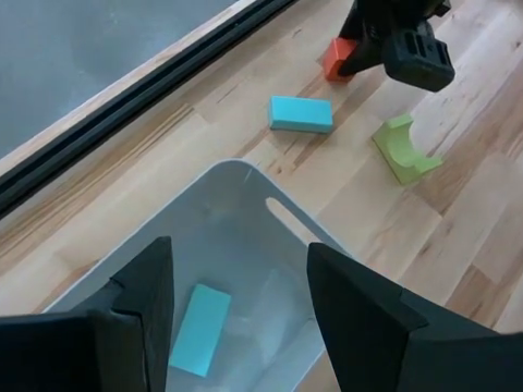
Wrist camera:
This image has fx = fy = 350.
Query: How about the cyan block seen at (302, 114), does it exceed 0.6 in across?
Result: yep
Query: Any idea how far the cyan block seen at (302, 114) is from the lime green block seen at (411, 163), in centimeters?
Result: 11.4
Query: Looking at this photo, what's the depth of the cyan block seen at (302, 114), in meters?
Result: 0.343
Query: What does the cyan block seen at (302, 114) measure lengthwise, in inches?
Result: 2.5
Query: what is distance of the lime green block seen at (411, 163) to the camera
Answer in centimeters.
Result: 33.6
